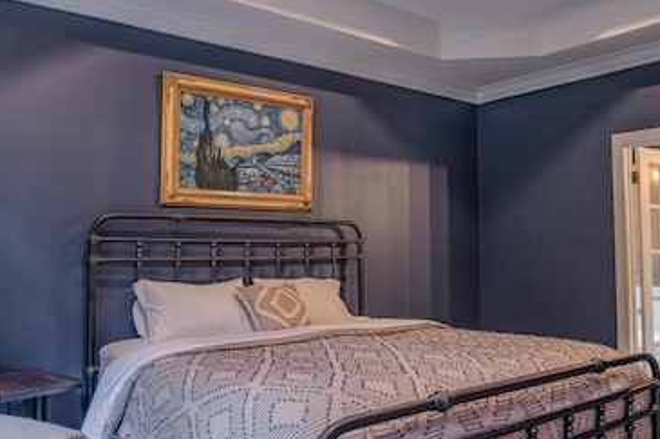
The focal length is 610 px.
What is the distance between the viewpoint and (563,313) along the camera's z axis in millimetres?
4657

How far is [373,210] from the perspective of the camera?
460 cm

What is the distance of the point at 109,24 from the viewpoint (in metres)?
3.45

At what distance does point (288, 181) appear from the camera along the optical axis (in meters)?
4.10

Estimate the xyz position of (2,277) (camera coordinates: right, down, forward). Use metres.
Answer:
(-1.61, 0.28, 3.06)

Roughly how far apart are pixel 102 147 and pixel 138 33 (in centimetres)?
71

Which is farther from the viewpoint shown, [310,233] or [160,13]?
[310,233]

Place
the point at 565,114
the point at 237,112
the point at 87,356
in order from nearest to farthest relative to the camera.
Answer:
the point at 87,356
the point at 237,112
the point at 565,114

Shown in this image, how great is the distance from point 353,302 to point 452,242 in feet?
3.70

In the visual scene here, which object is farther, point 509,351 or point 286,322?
point 286,322

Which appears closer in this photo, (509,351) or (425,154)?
(509,351)

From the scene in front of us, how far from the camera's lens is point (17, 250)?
3104 millimetres

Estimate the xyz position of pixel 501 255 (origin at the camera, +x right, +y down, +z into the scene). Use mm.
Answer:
(1435, 301, 5087)

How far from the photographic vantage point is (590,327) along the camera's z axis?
14.7ft

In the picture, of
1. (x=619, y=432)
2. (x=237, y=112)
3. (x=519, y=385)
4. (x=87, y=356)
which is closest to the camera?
(x=519, y=385)

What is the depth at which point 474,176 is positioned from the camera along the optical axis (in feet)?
17.3

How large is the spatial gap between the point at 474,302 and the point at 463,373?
3069mm

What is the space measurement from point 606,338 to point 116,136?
11.7 ft

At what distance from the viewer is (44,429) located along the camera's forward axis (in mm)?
2102

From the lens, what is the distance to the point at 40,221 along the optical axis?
318cm

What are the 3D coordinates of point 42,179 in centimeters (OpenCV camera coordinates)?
(-149, -21, 320)

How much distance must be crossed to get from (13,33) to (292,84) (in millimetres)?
1718

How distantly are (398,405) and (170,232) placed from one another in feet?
7.39
